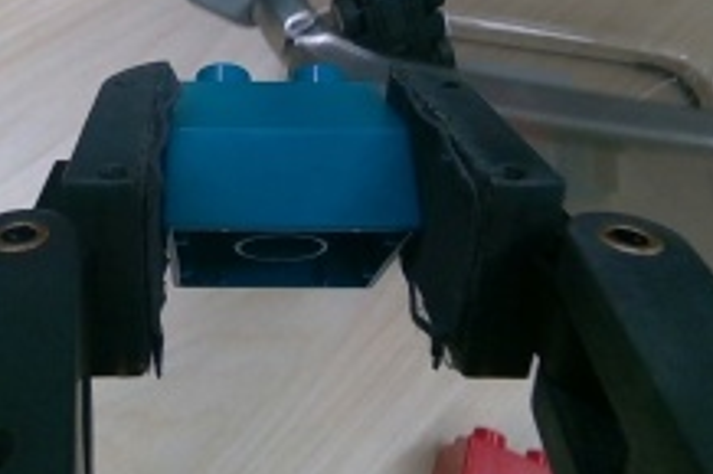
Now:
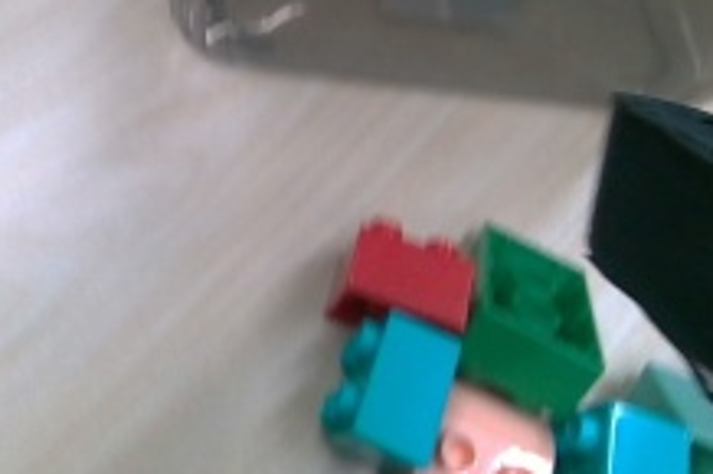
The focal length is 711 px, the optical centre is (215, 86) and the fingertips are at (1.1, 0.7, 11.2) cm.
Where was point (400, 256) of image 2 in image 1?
[506, 463]
